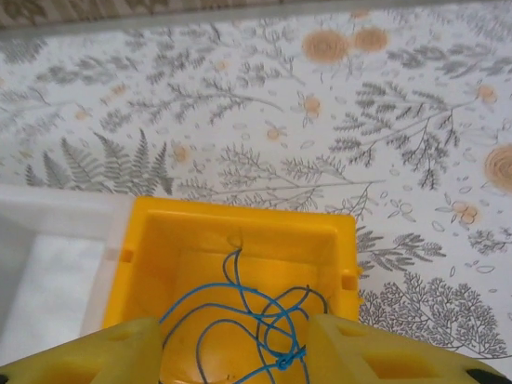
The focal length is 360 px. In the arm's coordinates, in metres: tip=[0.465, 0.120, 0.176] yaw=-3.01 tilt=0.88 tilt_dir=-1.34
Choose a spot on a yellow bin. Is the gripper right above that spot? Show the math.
Yellow bin: at (177, 243)
Spot straight below the gripper: (262, 351)
Offset right in the picture ≈ -0.053 m
Offset up in the picture ≈ 0.067 m
Picture right, in the arm's axes = (cos(yaw), sin(yaw)) = (cos(-3.01), sin(-3.01)) = (-0.991, -0.131)
Picture up, in the arm's axes = (-sin(yaw), cos(yaw)) = (0.131, -0.991)
Move = offset right · picture right + offset up · picture up = -0.053 · (-0.991, -0.131) + 0.067 · (0.131, -0.991) = (0.061, -0.059) m
New position = tip + move = (0.465, 0.120) + (0.061, -0.059) = (0.526, 0.061) m
Length of the move = √(0.061² + (-0.059)²) = 0.085 m
Lined up (within 0.02 m)? 0.085 ≥ 0.02, so no
